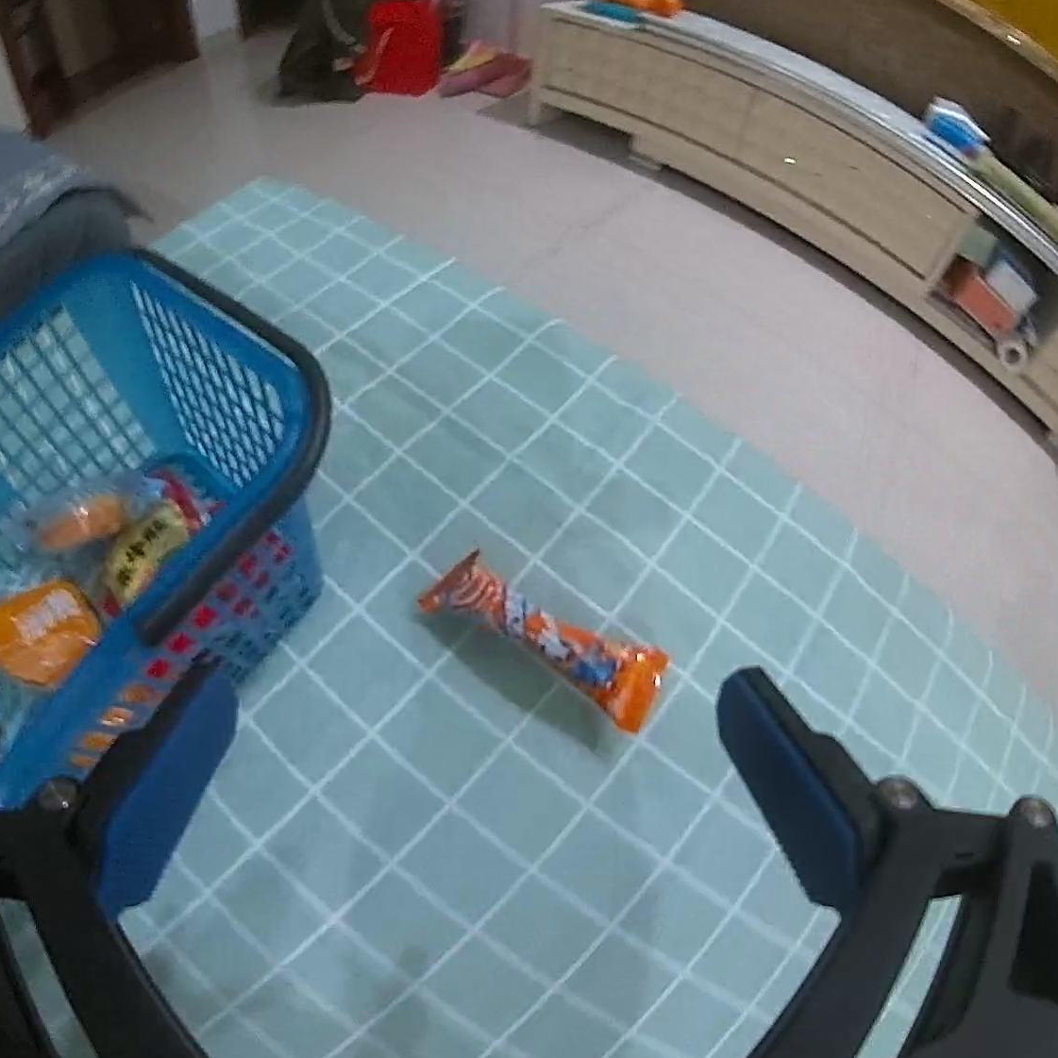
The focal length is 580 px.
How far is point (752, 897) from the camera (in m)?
0.198
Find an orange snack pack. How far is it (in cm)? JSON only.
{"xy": [35, 635], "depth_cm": 17.2}
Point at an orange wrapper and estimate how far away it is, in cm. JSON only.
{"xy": [616, 673], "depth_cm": 22.6}
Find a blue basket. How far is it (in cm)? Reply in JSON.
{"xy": [124, 366], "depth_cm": 24.3}
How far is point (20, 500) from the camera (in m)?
0.228
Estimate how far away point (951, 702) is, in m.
0.238
